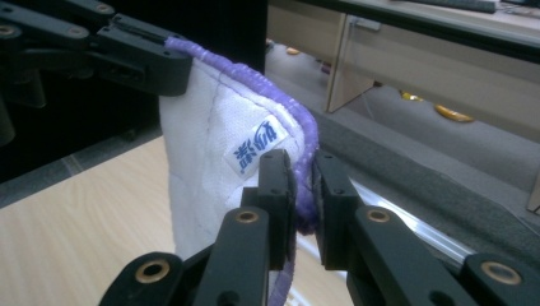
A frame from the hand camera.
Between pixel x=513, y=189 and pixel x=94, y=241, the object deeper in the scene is pixel x=513, y=189.
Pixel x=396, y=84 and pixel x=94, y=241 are one thousand five hundred fifty-one millimetres apart.
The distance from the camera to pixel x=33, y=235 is four hundred thirty-two millimetres.
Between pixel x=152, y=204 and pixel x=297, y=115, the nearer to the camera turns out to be pixel x=297, y=115.
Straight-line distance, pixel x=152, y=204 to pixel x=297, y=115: four hundred forty-five millimetres.
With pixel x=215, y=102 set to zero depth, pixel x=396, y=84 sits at one thousand three hundred eighty-five millimetres.
